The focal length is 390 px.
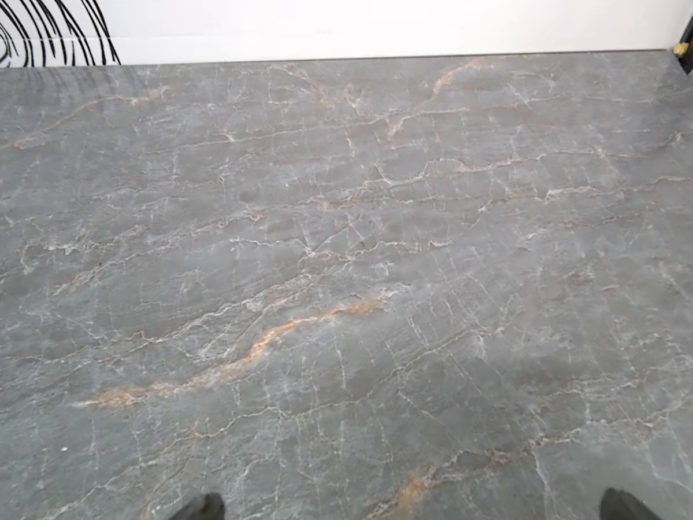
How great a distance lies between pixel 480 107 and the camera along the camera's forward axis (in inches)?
13.19

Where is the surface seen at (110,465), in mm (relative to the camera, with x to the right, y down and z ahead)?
(-114, 96, 209)

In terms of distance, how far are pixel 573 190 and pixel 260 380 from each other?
243 millimetres

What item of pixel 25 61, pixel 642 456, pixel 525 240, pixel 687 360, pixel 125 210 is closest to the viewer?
pixel 642 456

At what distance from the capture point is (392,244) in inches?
10.30

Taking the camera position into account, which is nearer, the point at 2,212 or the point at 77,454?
the point at 77,454

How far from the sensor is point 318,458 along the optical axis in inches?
7.48

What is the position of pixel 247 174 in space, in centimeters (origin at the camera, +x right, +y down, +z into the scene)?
(-7.2, -6.0, 32.6)

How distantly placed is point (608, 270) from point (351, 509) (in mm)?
199

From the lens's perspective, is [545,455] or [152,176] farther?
[152,176]

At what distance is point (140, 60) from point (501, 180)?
0.422m

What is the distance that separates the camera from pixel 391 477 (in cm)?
17.8

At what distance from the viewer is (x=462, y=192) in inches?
11.00

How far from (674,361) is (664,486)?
6.4 cm

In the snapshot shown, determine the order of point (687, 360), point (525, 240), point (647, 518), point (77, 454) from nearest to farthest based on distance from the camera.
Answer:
point (647, 518) → point (687, 360) → point (77, 454) → point (525, 240)

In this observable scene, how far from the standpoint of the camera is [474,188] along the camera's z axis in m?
0.281

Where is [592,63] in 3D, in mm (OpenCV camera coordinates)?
(238, -177, 353)

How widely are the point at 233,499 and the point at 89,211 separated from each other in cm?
23.4

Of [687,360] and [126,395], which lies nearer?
[687,360]

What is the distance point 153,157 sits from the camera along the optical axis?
354mm

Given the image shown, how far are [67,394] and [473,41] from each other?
431 millimetres

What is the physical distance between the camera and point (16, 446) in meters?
0.224

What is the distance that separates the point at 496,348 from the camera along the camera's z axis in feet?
0.675
